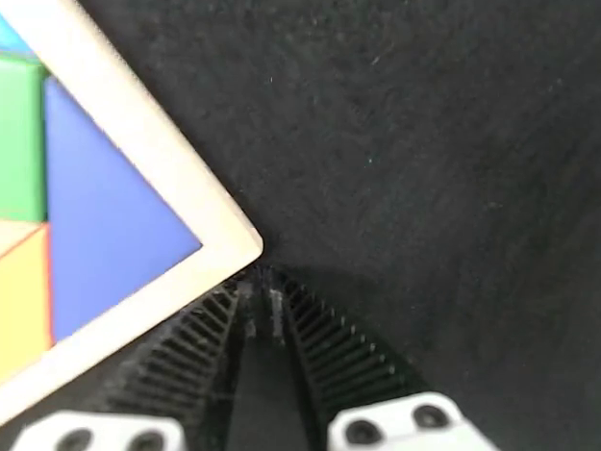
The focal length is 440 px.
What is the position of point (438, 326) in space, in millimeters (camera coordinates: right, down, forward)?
(41, 30, 131)

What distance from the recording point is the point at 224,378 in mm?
96

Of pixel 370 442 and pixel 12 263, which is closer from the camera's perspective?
pixel 370 442

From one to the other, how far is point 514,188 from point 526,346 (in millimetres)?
53

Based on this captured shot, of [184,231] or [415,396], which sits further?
[184,231]

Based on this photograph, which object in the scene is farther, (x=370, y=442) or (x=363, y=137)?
(x=363, y=137)

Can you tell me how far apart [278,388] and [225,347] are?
0.044 meters

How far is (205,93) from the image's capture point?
101 mm

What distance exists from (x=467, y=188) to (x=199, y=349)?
78 millimetres

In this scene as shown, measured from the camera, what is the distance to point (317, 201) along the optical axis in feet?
0.370

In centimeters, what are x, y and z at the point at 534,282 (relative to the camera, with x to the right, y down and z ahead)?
(6.8, 1.6, 12.8)

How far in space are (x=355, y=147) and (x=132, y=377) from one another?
0.072 meters

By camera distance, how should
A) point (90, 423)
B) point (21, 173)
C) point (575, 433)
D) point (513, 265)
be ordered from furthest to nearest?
point (575, 433), point (513, 265), point (21, 173), point (90, 423)

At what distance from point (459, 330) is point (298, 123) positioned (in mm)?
79

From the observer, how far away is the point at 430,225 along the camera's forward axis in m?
0.118

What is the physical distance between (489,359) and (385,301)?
1.63 inches

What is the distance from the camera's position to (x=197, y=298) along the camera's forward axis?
114 mm

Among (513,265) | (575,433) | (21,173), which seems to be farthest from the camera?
(575,433)

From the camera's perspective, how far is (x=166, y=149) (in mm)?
100

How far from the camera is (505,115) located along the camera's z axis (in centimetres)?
10.9

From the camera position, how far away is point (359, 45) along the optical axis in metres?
0.100

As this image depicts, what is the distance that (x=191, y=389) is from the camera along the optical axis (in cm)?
8.5

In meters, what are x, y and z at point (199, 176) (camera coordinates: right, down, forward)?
(-0.024, -0.012, 0.103)
